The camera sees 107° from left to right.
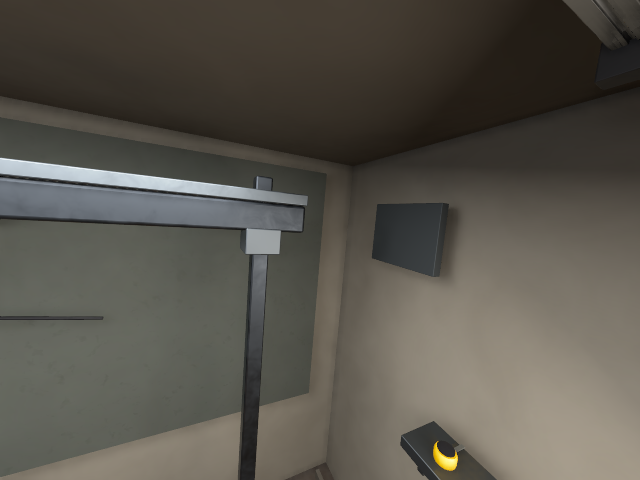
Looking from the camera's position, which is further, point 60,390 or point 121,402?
point 121,402

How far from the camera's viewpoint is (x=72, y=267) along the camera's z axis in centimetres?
111.0

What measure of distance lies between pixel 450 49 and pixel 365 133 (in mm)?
564

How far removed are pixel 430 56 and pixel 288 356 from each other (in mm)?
1726

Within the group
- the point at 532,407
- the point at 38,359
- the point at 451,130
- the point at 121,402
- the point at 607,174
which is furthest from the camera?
the point at 121,402

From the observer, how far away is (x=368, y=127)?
101.2 cm

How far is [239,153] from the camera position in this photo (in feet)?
4.673

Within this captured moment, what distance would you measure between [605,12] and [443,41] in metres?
0.266

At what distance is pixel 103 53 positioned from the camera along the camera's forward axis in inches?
25.51

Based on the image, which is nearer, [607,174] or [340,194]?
[607,174]

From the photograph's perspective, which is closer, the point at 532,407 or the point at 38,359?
the point at 532,407

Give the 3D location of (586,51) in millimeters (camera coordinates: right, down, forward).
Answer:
(566, -400, 504)

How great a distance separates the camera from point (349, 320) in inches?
69.15

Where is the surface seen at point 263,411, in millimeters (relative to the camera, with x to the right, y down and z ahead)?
(-405, 1229, 1702)

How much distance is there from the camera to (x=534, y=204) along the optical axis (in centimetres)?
79.0

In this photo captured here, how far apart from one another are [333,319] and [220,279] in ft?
3.024

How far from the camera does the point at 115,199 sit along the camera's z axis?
634mm

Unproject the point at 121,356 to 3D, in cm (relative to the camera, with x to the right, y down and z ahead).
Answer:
(-103.2, 60.6, 123.5)

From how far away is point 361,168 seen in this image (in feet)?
5.508

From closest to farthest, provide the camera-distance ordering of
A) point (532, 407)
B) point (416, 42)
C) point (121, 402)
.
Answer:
1. point (416, 42)
2. point (532, 407)
3. point (121, 402)

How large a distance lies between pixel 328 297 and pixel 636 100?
163.1 cm

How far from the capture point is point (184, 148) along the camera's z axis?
130.1 cm

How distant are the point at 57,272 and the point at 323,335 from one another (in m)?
1.560
